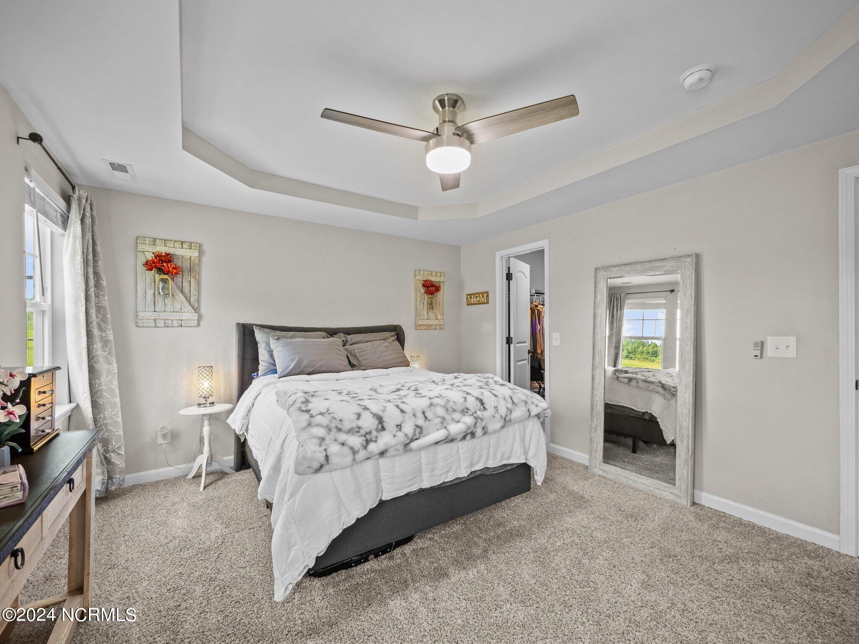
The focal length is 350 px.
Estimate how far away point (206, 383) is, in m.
2.83
